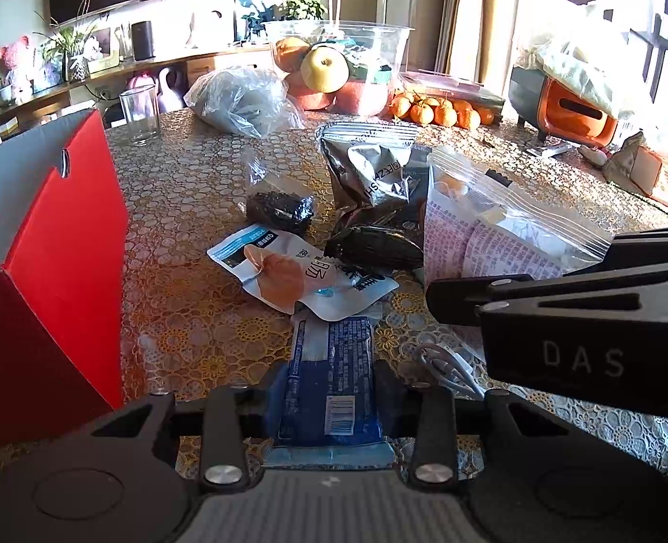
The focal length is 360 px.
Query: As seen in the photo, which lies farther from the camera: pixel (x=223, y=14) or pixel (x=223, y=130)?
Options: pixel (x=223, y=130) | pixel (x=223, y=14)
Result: pixel (x=223, y=14)
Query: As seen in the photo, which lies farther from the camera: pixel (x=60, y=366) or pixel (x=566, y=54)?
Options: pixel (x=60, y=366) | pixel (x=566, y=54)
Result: pixel (x=566, y=54)
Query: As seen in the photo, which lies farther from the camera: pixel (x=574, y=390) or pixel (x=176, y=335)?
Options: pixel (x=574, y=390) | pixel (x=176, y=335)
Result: pixel (x=176, y=335)
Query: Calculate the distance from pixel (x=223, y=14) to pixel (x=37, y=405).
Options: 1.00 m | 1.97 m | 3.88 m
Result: 1.97 m
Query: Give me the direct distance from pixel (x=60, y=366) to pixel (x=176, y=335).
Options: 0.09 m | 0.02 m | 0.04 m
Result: 0.09 m
